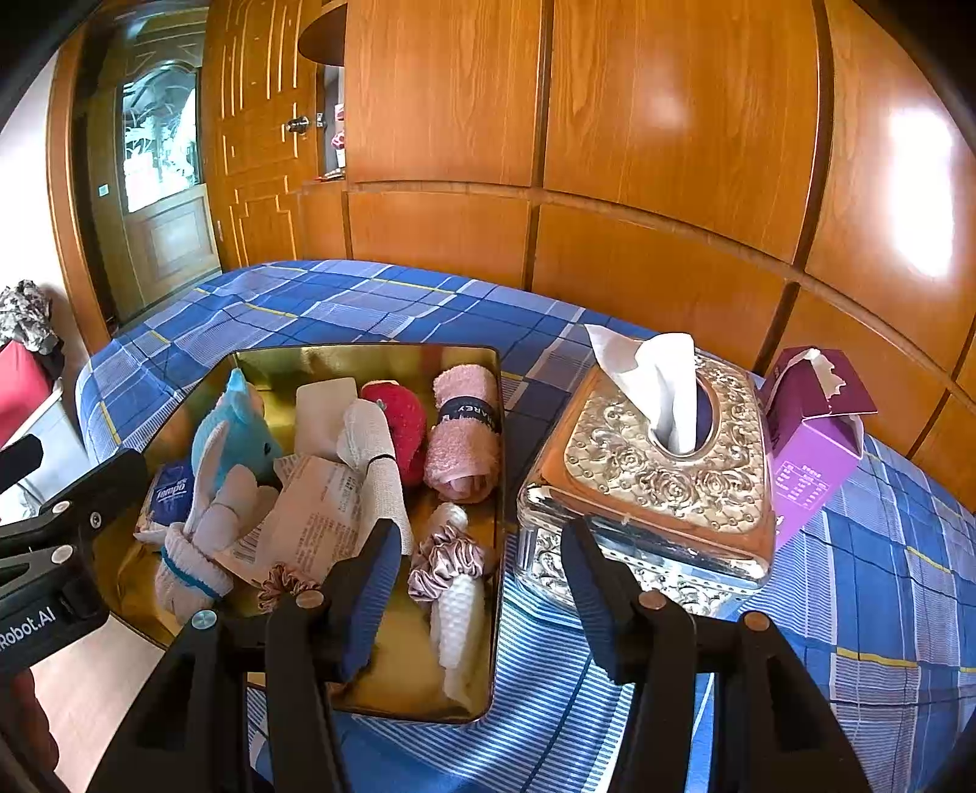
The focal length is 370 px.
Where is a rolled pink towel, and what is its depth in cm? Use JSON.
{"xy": [467, 430], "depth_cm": 25.6}
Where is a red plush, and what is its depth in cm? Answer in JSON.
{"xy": [400, 421], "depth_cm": 26.0}
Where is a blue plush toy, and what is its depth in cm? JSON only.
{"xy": [235, 430], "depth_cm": 20.7}
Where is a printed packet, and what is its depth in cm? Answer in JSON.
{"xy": [318, 519], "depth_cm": 20.0}
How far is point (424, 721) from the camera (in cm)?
10.8
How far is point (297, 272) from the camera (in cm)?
65.5
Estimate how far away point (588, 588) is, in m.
0.084
